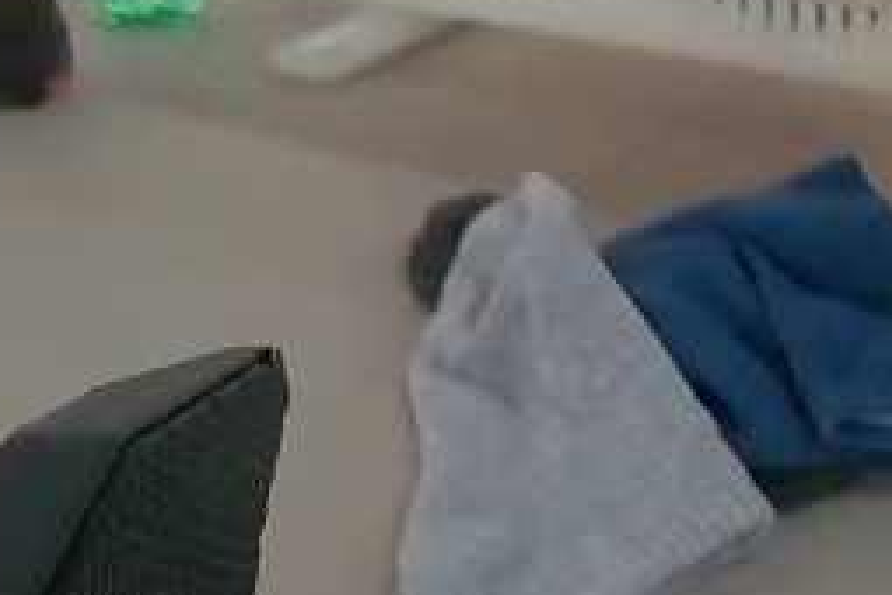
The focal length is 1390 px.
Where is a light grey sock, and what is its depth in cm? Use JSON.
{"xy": [582, 484], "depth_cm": 34.8}
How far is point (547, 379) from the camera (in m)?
0.387
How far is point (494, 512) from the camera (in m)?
0.344
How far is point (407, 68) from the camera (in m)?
0.682
